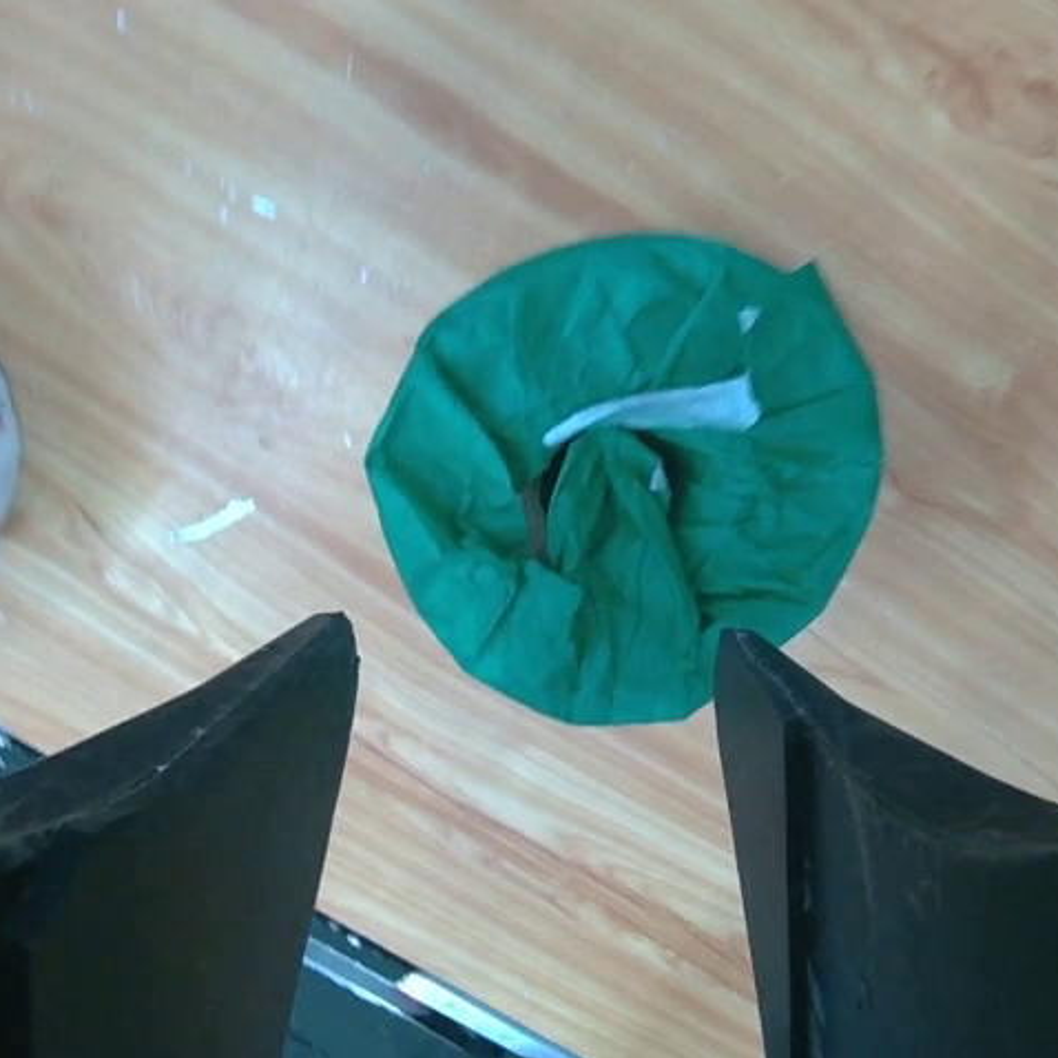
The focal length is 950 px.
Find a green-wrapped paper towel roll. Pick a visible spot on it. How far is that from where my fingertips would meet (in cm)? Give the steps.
Where the fingertips would meet: pixel (530, 641), depth ≈ 14.9 cm
Green-wrapped paper towel roll: pixel (627, 452), depth ≈ 19.9 cm
Ahead = object depth - fingertip depth = 19.9 - 14.9 = 5.0 cm
Right of the fingertips ≈ 1.8 cm
Down from the fingertips ≈ -3.3 cm
Straight-line distance = √(ahead² + right² + down²) = √(5.0² + 1.8² + (-3.3)²) = 6.3 cm
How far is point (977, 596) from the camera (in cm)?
32.8
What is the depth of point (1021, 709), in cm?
33.7
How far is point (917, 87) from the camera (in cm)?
29.5
